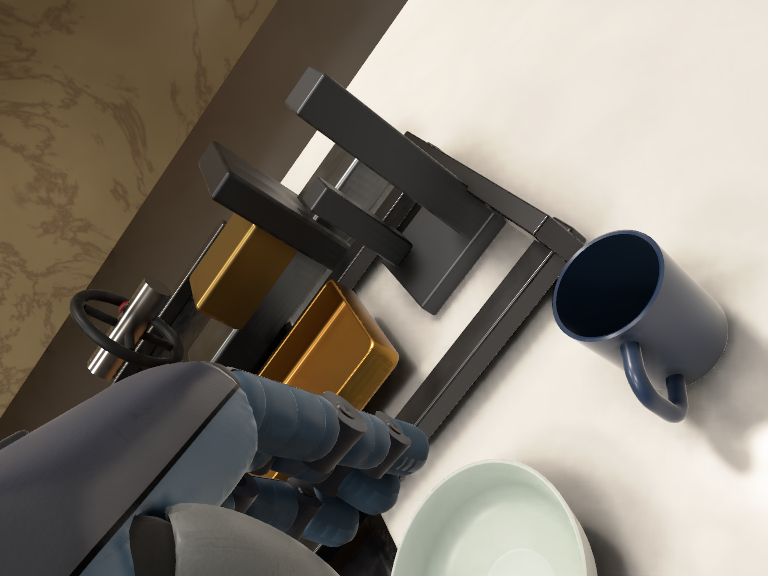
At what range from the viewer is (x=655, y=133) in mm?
552

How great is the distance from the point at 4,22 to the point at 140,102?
39.0 cm

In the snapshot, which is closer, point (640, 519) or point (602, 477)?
point (640, 519)

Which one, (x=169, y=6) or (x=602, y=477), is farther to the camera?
(x=169, y=6)

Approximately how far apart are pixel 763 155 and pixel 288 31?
2296 millimetres

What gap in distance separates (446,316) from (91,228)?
1773 millimetres

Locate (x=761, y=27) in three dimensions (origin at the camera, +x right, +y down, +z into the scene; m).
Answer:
(0.293, -0.202, 0.519)

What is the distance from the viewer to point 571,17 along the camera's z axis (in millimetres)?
726

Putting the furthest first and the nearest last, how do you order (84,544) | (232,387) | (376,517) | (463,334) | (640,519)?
(376,517) → (463,334) → (640,519) → (232,387) → (84,544)

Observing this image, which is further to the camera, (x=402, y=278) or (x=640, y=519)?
(x=402, y=278)

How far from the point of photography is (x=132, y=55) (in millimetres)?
1945

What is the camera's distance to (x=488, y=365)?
57.3 cm

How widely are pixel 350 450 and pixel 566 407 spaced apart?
0.37 m

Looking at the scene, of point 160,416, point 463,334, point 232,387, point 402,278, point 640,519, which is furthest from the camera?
point 402,278

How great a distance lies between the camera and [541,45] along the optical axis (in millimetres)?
746

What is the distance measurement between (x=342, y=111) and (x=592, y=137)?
0.764 ft

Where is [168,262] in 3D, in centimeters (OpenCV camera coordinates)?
(-87.4, -10.3, 271.4)

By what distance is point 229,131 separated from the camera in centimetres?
257.9

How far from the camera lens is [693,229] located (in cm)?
47.9

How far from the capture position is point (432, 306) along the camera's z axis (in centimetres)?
65.5

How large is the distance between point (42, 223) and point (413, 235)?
1719mm

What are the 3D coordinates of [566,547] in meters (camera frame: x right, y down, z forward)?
(0.116, 0.164, 0.424)

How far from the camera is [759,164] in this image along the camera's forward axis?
0.46 meters
